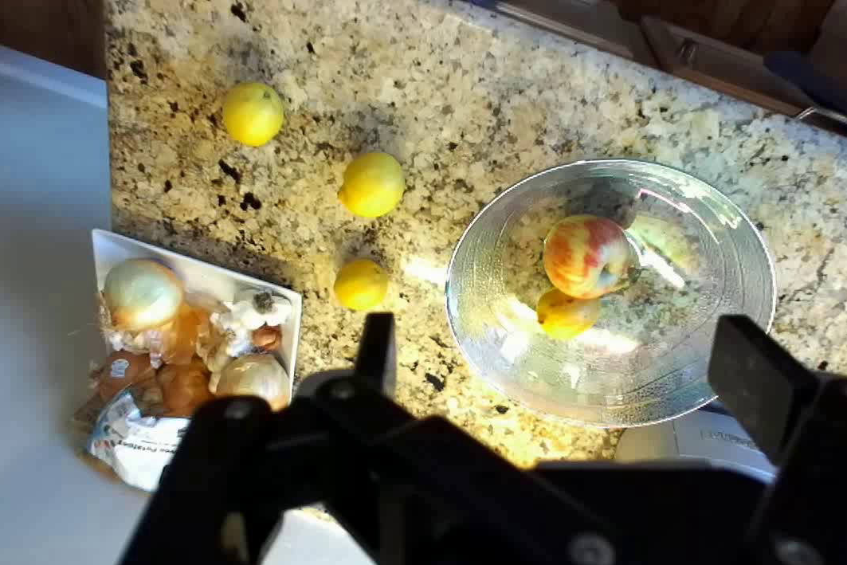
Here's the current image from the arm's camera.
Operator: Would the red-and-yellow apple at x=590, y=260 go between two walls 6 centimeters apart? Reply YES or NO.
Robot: NO
